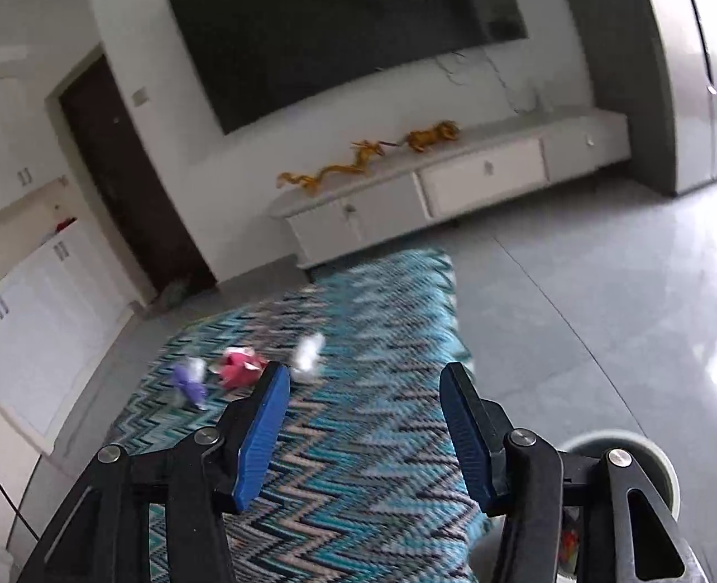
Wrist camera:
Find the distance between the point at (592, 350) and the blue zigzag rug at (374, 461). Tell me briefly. ~781 millimeters
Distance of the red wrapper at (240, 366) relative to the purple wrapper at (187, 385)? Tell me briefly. Roughly 94 millimeters.
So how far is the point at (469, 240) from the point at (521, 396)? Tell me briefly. Best guess: 840 millimeters.
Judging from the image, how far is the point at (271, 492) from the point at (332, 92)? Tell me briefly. About 1563 millimeters apart.
